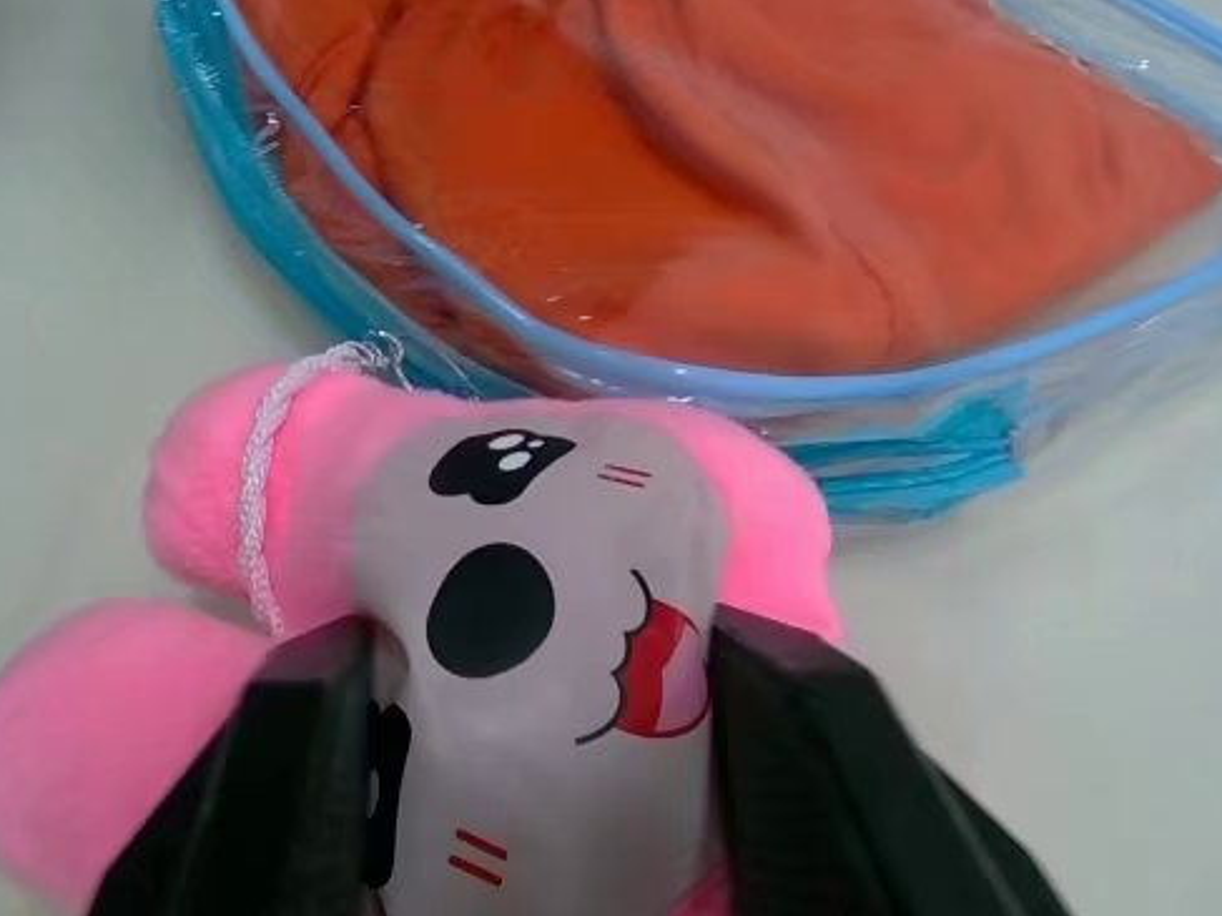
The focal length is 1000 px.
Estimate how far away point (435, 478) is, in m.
0.103
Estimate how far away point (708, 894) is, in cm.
8.5
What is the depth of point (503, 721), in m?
0.083
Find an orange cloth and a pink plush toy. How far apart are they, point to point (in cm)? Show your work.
Orange cloth: pixel (738, 161), depth: about 19.7 cm
Pink plush toy: pixel (543, 555), depth: about 9.1 cm
Offset in the image plane: about 9.1 cm
Depth offset = 19.7 - 9.1 = 10.6 cm
Total distance = sqrt(offset in the image plane^2 + depth offset^2) = sqrt(9.1^2 + 10.6^2) = 14.0 cm
